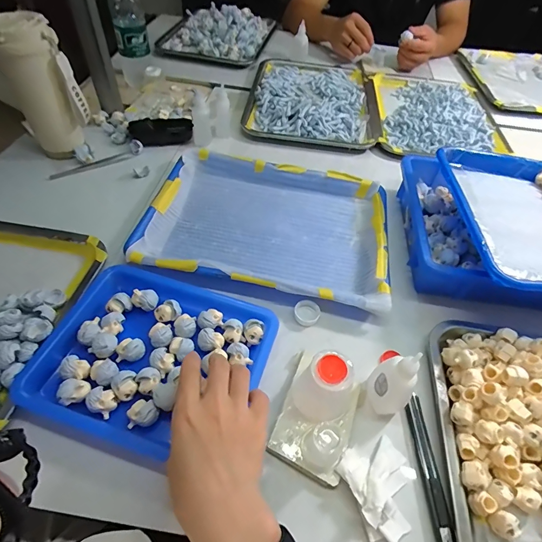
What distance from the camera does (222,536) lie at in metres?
0.210

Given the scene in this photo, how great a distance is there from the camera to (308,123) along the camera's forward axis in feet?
2.187

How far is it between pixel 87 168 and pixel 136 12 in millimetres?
384

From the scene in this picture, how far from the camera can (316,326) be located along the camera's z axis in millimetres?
415

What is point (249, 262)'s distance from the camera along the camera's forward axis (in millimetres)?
469

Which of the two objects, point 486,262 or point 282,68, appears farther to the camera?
point 282,68

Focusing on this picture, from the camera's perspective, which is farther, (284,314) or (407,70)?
(407,70)

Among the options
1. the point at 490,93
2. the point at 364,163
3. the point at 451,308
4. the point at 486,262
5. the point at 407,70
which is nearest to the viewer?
the point at 486,262

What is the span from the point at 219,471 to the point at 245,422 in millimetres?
42

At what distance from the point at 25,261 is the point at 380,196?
1.647 ft

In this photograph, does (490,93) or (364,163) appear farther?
(490,93)

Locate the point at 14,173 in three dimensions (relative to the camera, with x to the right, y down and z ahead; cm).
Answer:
(-39.4, -14.9, 53.5)

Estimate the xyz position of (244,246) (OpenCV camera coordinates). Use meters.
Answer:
(-0.037, -0.034, 0.486)

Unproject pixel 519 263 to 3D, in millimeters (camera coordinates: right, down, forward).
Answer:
(280, -8, 393)

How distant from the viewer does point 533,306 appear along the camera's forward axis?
1.441 feet

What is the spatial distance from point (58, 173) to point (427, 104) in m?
0.736

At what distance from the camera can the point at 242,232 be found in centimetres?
50.2

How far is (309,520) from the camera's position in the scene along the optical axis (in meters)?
0.295

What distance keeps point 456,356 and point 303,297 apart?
0.176 metres

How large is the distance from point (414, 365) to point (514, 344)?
164 mm

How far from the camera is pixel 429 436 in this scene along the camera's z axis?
341 millimetres

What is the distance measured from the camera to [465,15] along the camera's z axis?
1.011m

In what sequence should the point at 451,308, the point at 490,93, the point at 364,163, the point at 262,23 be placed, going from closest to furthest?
the point at 451,308
the point at 364,163
the point at 490,93
the point at 262,23
